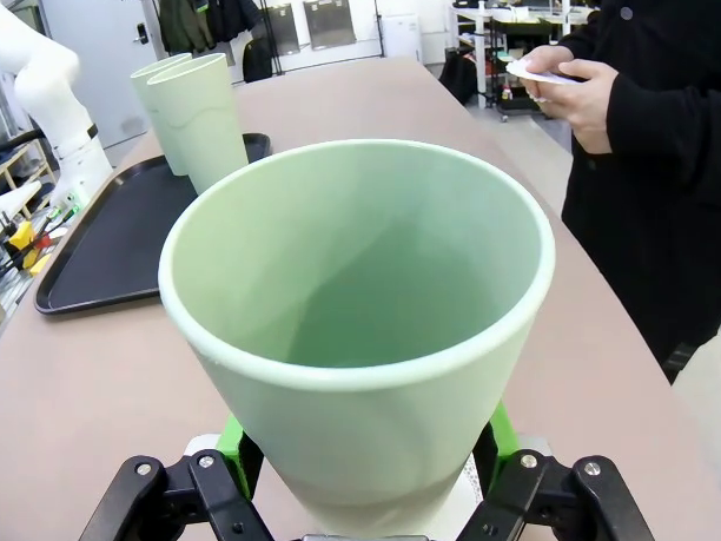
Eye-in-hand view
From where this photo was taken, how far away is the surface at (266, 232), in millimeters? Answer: The camera is 111 mm from the surface at (266, 232).
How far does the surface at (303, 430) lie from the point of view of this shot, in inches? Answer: It's roughly 2.7 in from the lens.
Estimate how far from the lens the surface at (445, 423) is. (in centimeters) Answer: About 7.1 cm.
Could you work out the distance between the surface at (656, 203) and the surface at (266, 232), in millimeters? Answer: I'd say 442 mm.
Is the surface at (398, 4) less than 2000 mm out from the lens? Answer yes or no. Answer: no
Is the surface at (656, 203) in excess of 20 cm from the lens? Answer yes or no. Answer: yes
